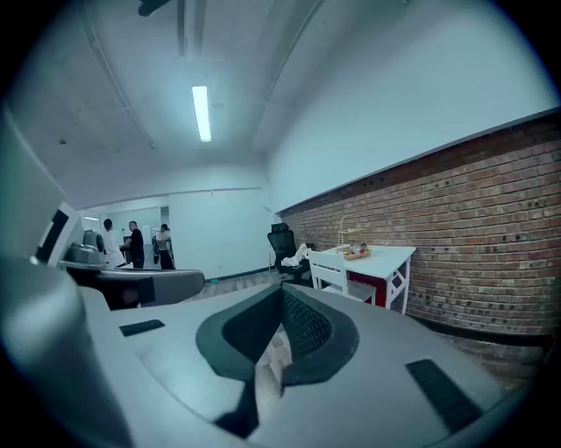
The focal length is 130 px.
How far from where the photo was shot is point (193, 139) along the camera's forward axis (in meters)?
2.291

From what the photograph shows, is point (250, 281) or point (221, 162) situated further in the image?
point (221, 162)

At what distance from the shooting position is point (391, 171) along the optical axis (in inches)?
35.44

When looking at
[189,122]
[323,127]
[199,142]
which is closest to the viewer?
[323,127]

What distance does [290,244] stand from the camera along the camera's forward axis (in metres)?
2.301

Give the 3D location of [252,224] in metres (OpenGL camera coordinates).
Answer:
(-0.707, -0.059, -3.079)

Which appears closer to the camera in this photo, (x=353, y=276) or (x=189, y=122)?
(x=353, y=276)

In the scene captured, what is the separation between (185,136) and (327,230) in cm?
326.9

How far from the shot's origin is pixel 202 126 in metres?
1.706

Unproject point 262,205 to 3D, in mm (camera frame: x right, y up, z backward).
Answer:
(-479, 412, -3216)

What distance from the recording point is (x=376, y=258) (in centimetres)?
80.2

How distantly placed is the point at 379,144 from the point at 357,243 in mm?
991

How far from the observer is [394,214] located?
93.7cm

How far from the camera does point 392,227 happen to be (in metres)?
0.960

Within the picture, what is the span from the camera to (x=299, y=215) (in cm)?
241.7

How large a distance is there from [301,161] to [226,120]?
5.358 feet

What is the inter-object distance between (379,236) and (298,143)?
1.717 metres

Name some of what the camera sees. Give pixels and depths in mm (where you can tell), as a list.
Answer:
- table [379,256]: 816 mm
- office chair [283,253]
